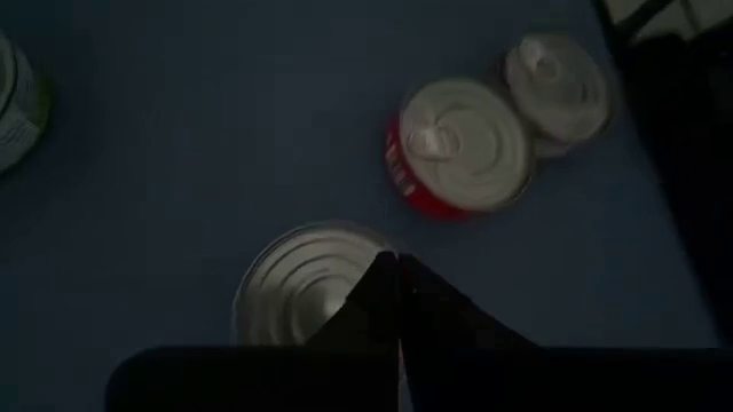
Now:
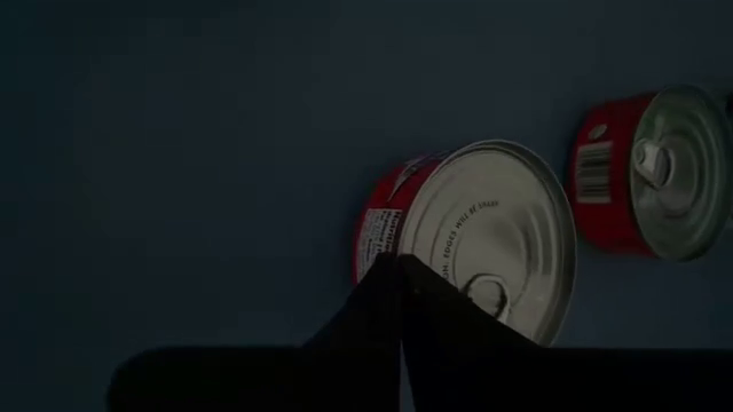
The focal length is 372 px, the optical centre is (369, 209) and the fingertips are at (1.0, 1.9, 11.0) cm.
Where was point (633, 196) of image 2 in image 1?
[428, 180]
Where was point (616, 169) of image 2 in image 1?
[404, 166]
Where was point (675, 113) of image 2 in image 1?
[441, 96]
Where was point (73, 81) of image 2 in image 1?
out of view
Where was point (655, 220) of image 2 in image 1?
[463, 183]
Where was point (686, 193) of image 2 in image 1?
[487, 148]
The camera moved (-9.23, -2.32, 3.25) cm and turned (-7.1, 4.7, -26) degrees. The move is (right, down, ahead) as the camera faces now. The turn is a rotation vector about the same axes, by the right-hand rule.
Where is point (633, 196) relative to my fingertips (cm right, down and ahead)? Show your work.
Same point in image 1: (428, 180)
Lens distortion: small
Corrected for the turn = (428, 180) rotated by (7.1, -4.7, 26) degrees = (416, 157)
Disparity in x = 416 - 633 = -217 px
Pixels from centre = 416 - 369 = 47 px
Depth = (focal length * move right - pixels from centre * move ahead) / disparity = (372 * (-9.23) - 47 * 3.25) / (-217) = (-3433.56 - 152.75) / (-217) = -3586.31 / (-217) = 16.5 cm
Right of the camera ~ 11.9 cm
Down from the camera ~ -0.6 cm
From the fingertips = (right, down, depth) - fingertips = (11.9, -0.6, 16.5) - (1.0, 1.9, 11.0) = (10.9, -2.5, 5.5) cm
Between the fingers? no
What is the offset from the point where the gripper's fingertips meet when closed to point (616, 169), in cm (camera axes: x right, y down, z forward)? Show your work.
Same point in image 1: (404, 166)
Lens distortion: small
Corrected for the turn = (404, 166) rotated by (7.1, -4.7, 26) degrees = (401, 134)
Disparity in x = 401 - 616 = -215 px
Pixels from centre = 401 - 369 = 32 px
Depth = (focal length * move right - pixels from centre * move ahead) / disparity = (372 * (-9.23) - 32 * 3.25) / (-215) = (-3433.56 - 104) / (-215) = -3537.56 / (-215) = 16.5 cm
Right of the camera = (x - centre x) * depth / focal length = (616 - 369) * 16.5 / 372 = 11.0 cm
Down from the camera = (y - centre y) * depth / focal length = (169 - 209) * 16.5 / 372 = -1.8 cm
From the fingertips = (right, down, depth) - fingertips = (11.0, -1.8, 16.5) - (1.0, 1.9, 11.0) = (10.0, -3.7, 5.5) cm
Between the fingers? no
